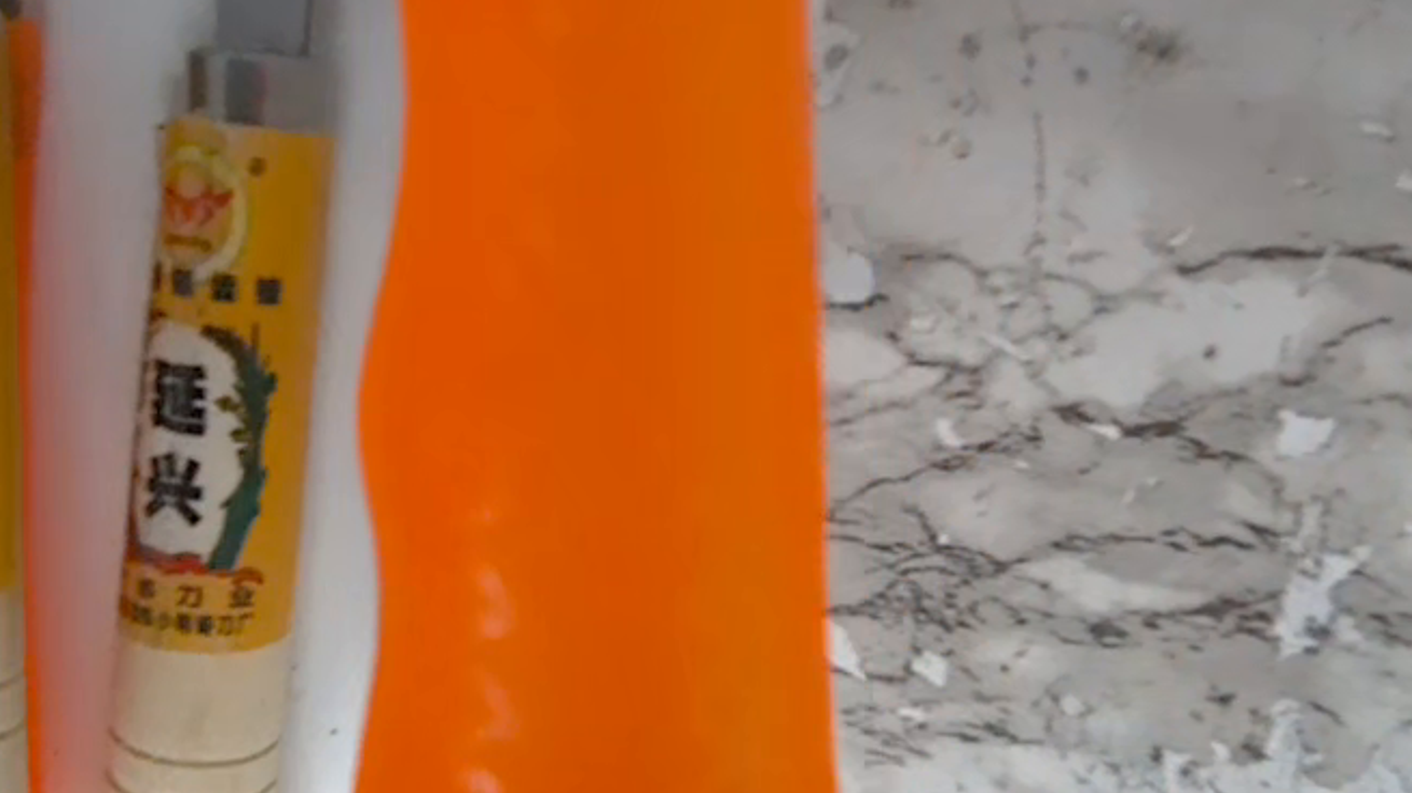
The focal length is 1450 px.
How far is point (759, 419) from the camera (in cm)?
8.5
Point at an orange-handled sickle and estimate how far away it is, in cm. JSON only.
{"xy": [604, 783], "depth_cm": 8.1}
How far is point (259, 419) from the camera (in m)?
0.184
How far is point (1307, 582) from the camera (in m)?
0.190
